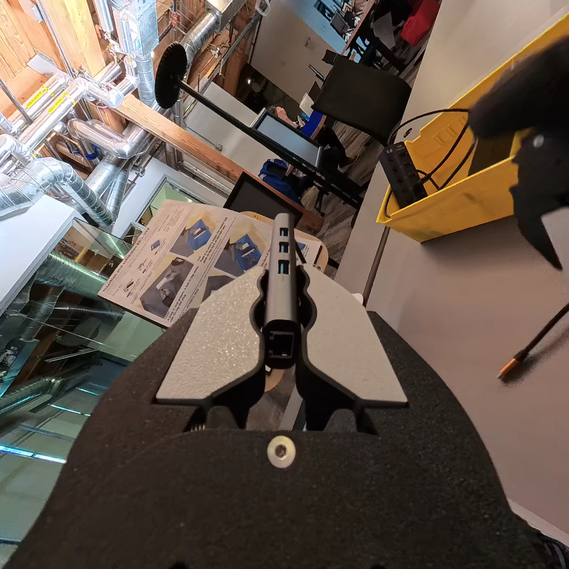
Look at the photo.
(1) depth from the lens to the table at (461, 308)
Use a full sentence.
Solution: Looking through the camera, the table at (461, 308) is about 33.6 cm away.
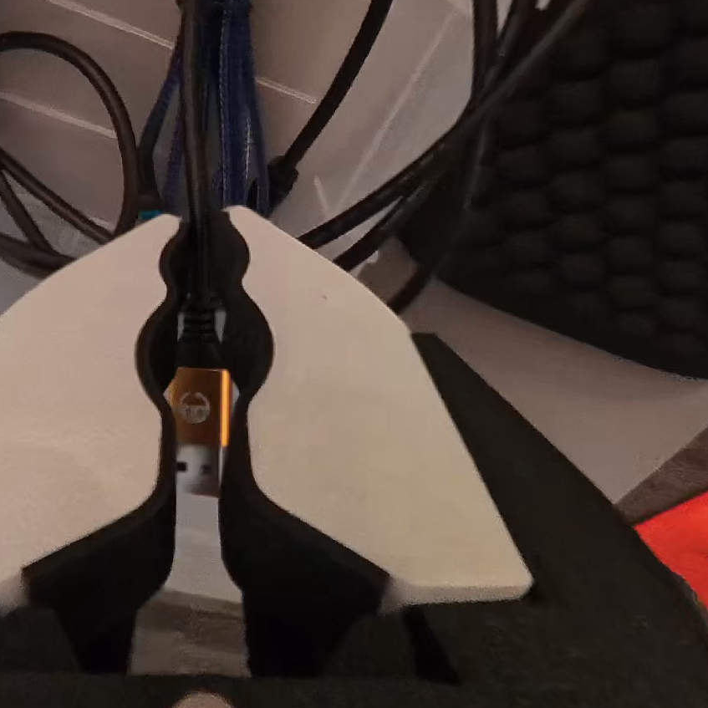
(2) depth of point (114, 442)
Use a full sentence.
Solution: Looking through the camera, point (114, 442) is about 7.5 cm away.
